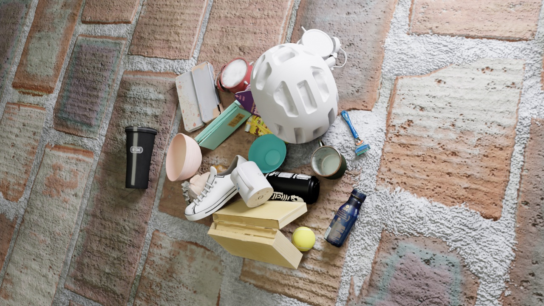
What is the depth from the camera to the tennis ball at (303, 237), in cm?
106.8
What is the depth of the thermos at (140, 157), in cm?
133.8
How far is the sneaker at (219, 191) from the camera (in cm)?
114.0
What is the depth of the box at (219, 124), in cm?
122.4
